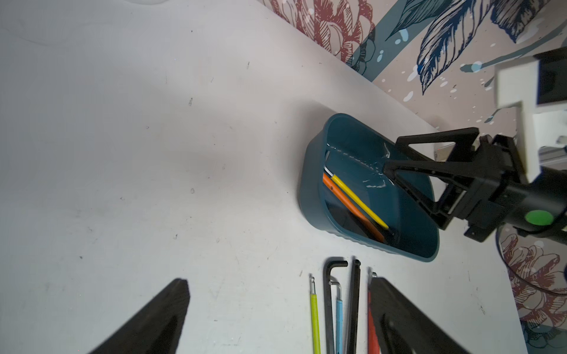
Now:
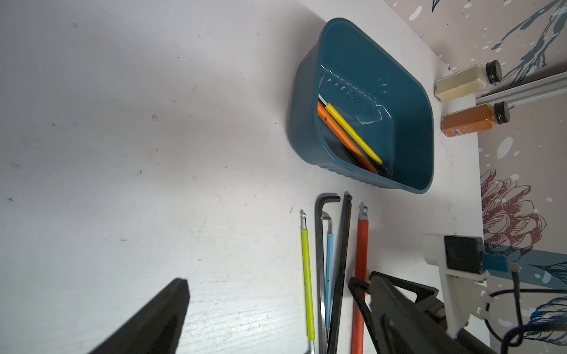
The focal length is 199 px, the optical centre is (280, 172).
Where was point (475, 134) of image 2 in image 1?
hidden
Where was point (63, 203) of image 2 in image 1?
[116, 261]
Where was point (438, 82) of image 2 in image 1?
[438, 151]
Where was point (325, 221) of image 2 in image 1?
[334, 286]
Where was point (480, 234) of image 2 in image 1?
[514, 309]
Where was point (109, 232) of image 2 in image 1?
[144, 289]
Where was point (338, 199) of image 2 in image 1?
[346, 264]
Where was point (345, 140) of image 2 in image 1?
[351, 206]
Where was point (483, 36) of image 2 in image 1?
[474, 112]
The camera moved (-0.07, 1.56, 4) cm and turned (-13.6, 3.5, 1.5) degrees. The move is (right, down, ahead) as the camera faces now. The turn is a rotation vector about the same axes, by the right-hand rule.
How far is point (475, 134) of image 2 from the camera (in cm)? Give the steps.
Match in image 1: hidden, so can't triangulate
Depth ≈ 61.8 cm
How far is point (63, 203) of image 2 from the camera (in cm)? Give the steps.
Match in image 1: (116, 261)
Lens distortion: small
Corrected for the turn = (116, 261) rotated by (13.6, -3.5, -1.5) degrees = (110, 216)
Parallax in x = 110 − 63 = 47 px
Pixels from centre = 110 − 280 = -170 px
Depth = (focal length × move right − pixels from centre × move ahead) / parallax = (199 × (-0.07) − (-170) × 4) / 47 = (-13.93 − (-680)) / 47 = 666.07 / 47 = 14.2 cm
